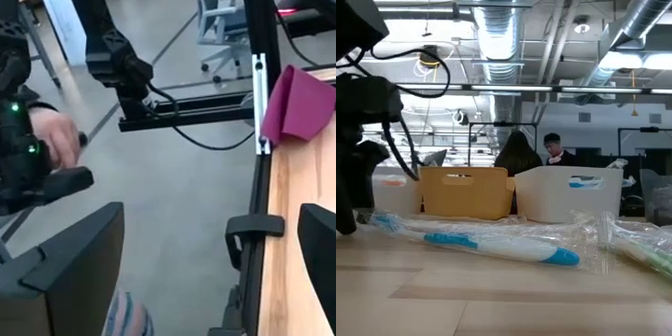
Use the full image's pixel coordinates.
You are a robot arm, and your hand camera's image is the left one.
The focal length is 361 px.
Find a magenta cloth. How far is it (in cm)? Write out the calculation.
Position in the image: (300, 105)
Edges: (282, 142), (314, 78)
Size in pixels = sqrt((314 - 282)^2 + (142 - 78)^2) = 72 px
True size: about 9.9 cm
Distance from the camera = focal length * true size / size in pixels = 361 * 9.9 / 72 = 49.6 cm
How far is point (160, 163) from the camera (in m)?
2.171
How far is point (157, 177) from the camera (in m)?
2.052
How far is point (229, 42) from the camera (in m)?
2.852
